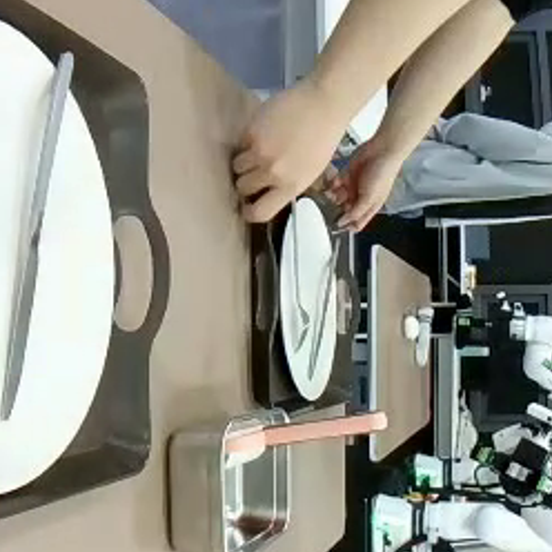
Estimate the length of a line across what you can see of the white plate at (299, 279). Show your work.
True span ≈ 25.7 cm
Edges: (309, 199), (309, 399)
Apparent span = 399 − 199 = 200 px
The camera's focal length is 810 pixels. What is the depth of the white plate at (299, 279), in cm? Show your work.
Depth = focal length × true span ÷ apparent span = 810 × 25.7 ÷ 200 = 104.1 cm
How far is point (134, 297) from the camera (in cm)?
61.6
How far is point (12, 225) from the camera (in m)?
0.437
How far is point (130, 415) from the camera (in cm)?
56.9
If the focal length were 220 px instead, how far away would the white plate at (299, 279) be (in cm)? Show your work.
Depth = focal length × true span ÷ apparent span = 220 × 25.7 ÷ 200 = 28.3 cm
